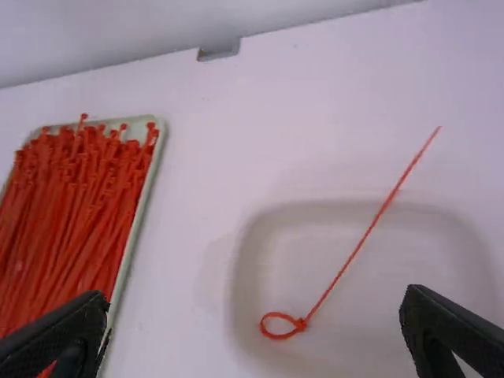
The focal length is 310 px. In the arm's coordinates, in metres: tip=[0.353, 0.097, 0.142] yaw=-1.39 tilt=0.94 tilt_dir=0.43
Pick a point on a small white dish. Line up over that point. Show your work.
Small white dish: at (245, 260)
Going straight down, the gripper lands at: (328, 326)
Offset right in the picture ≈ -0.061 m
Offset up in the picture ≈ 0.052 m
Picture right, in the arm's axes = (cos(yaw), sin(yaw)) = (cos(-1.39), sin(-1.39)) = (0.180, -0.984)
Picture up, in the arm's axes = (-sin(yaw), cos(yaw)) = (0.984, 0.180)
Move = offset right * picture right + offset up * picture up = -0.061 * (0.180, -0.984) + 0.052 * (0.984, 0.180) = (0.040, 0.069) m
Goal = tip + move = (0.353, 0.097) + (0.040, 0.069) = (0.393, 0.166) m
Distance to move = sqrt(0.040^2 + 0.069^2) = 0.080 m
Already lined up (within 0.02 m)? 0.080 >= 0.02, so no
